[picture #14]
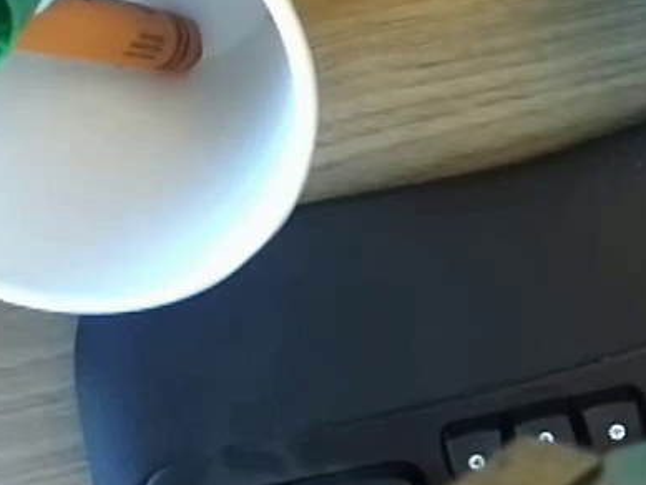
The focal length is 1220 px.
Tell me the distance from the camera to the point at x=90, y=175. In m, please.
0.28 meters.

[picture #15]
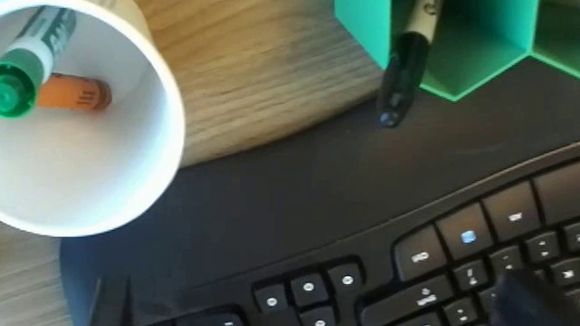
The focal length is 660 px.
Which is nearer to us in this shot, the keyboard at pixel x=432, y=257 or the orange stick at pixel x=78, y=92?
The orange stick.

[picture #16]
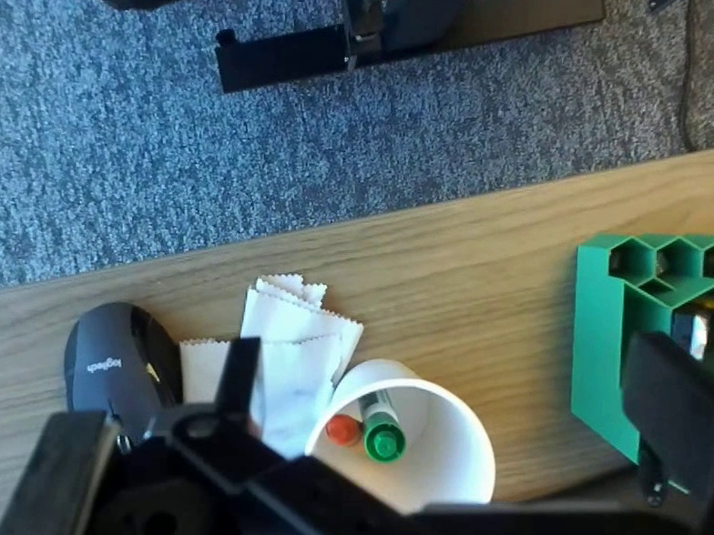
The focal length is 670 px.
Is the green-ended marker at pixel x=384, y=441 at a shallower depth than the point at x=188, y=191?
Yes.

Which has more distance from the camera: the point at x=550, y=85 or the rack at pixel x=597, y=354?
The point at x=550, y=85.

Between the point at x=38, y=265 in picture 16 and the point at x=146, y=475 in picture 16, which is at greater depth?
The point at x=38, y=265 in picture 16.

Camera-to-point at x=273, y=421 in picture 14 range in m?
0.35 meters.

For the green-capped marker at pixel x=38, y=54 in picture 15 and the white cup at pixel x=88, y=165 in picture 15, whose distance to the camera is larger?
The white cup.

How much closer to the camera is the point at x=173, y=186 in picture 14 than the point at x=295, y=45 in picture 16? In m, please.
0.81 meters.

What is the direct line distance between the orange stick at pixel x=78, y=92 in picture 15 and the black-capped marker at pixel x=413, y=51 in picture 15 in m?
0.14 meters.

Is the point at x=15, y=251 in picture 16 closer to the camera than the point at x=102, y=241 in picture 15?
No.

